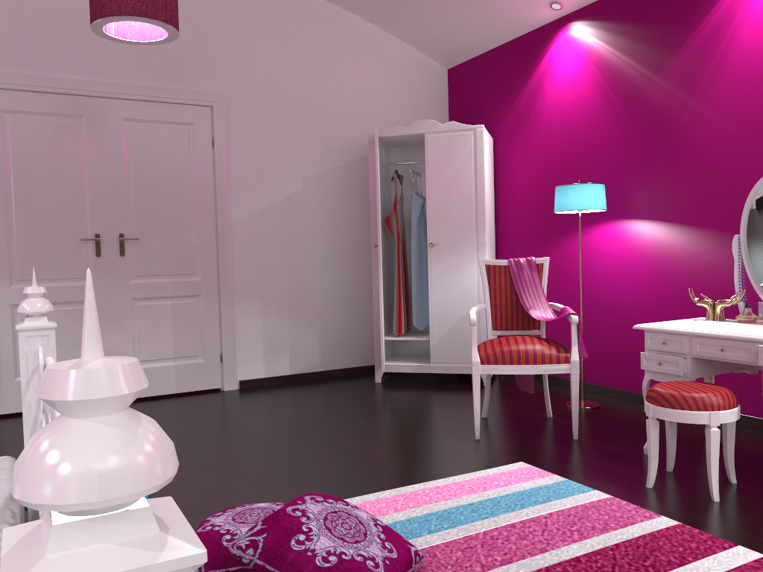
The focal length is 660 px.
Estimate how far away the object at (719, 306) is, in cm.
307.2
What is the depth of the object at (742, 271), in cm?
305.5
